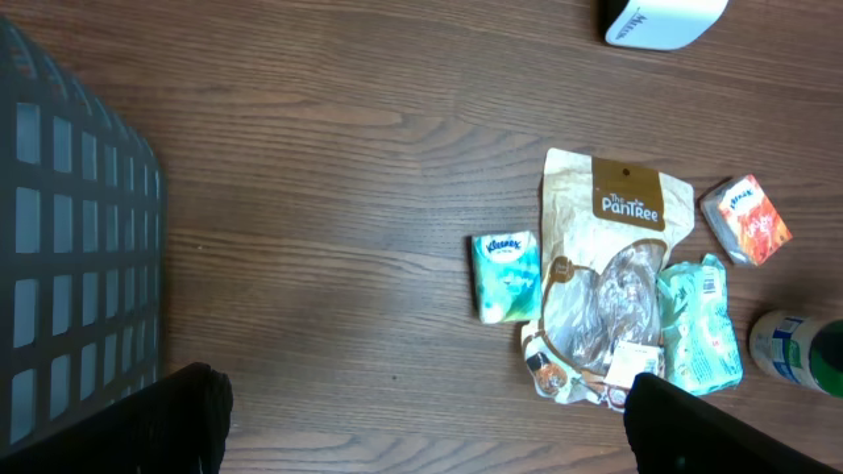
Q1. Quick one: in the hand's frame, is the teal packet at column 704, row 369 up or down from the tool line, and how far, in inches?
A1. You'd move 8.1 in down.

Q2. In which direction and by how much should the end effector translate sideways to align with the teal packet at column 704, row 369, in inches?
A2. For the teal packet at column 704, row 369: 10.1 in right.

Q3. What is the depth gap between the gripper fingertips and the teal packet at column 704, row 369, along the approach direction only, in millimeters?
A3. About 224 mm along the axis.

